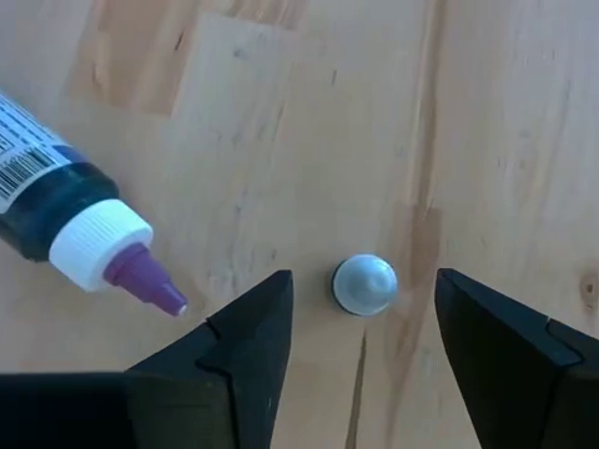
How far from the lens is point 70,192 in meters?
0.126

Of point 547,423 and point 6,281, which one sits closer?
point 547,423

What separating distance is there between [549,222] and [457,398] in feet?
0.251

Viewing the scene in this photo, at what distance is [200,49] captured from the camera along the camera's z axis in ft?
0.552

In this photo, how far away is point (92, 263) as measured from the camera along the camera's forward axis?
12.5 cm

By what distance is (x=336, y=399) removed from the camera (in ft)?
0.463

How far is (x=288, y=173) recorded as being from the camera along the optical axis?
15.7cm

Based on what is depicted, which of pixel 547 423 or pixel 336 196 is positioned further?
pixel 336 196

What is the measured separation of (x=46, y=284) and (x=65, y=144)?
5.1 cm

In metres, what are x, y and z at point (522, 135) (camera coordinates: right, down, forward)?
(0.091, -0.037, 0.159)

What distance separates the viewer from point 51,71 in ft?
0.548

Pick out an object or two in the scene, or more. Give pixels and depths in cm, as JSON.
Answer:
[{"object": "small round silver cap", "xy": [365, 284], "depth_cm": 14.0}, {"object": "slim dark bottle", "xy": [13, 156], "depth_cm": 12.5}]

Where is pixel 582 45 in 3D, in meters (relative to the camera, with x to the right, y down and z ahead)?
(0.124, -0.079, 0.166)

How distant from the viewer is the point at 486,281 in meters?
0.148

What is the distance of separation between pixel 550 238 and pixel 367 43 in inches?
4.28

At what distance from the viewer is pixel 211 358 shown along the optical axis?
0.063 m

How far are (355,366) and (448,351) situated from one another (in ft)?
0.174

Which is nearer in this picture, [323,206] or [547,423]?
[547,423]
